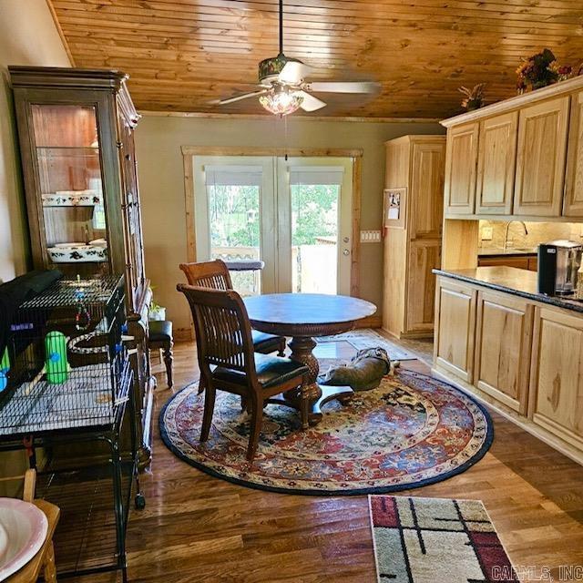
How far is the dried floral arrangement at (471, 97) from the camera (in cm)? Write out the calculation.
Edges: (475, 84), (475, 110)
Actual span ≈ 20.0 cm
Span in pixels = 110 - 84 = 26 px
Focal length ≈ 500 px
Distance = focal length × actual span / span in pixels = 500 × 20.0 / 26 = 384.6 cm
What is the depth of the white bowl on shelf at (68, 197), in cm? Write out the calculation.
Edges: (41, 199), (101, 198)
Actual span ≈ 31.5 cm
Span in pixels = √((101 - 41)² + (199 - 198)²) = 60 px
Distance = focal length × actual span / span in pixels = 500 × 31.5 / 60 = 262.5 cm
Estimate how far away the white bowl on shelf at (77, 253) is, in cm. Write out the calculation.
Edges: (47, 253), (107, 253)
Actual span ≈ 31.6 cm
Span in pixels = 107 - 47 = 60 px
Distance = focal length × actual span / span in pixels = 500 × 31.6 / 60 = 263.3 cm
